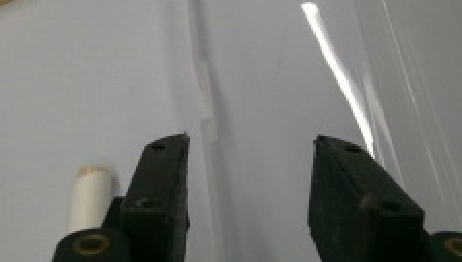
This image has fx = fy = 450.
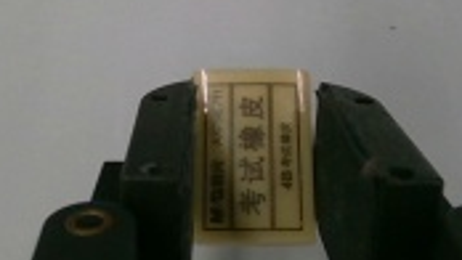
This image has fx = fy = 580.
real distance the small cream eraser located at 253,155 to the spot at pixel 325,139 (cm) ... 1.1
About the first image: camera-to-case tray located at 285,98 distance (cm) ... 17.2
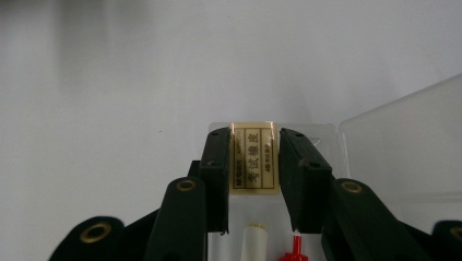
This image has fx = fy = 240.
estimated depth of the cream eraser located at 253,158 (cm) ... 8.7
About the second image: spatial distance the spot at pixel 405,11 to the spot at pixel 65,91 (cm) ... 9.3
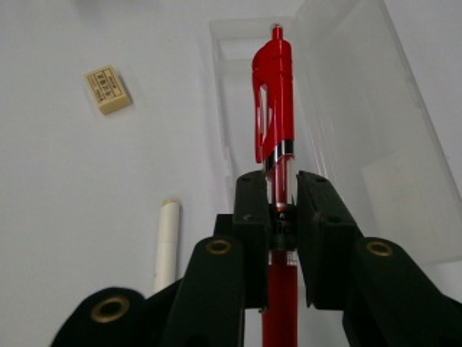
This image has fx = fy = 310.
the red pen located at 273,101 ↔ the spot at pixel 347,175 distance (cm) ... 13.7
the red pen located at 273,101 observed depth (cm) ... 9.5
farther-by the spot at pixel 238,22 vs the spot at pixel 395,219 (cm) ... 10.3
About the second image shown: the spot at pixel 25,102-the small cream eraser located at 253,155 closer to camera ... small cream eraser located at 253,155
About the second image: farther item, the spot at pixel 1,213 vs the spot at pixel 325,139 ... spot at pixel 1,213
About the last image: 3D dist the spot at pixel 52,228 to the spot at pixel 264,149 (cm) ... 18.2
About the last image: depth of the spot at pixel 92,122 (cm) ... 24.6
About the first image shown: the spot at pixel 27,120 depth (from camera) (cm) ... 16.6
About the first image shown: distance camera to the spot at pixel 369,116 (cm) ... 17.0
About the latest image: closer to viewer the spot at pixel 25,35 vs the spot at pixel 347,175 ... spot at pixel 347,175
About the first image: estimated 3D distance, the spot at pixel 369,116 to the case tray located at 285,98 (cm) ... 3.2
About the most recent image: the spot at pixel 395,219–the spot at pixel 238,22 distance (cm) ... 20.6
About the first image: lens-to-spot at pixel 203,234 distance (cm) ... 15.2
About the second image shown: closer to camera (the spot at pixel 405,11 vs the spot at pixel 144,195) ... spot at pixel 144,195
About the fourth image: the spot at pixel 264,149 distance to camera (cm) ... 9.6
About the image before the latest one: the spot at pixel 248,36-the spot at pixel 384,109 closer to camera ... spot at pixel 384,109
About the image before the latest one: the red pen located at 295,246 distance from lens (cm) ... 12.3
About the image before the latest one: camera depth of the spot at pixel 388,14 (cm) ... 18.5
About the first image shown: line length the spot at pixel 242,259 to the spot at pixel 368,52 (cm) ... 9.5
